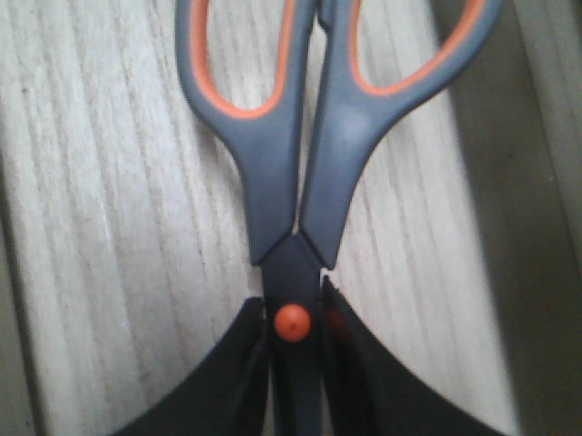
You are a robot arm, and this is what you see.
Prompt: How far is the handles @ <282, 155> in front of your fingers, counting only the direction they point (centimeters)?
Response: 0.5

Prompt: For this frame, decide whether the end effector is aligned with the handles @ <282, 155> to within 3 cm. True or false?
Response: False.

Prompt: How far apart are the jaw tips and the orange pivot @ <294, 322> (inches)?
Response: 0.5

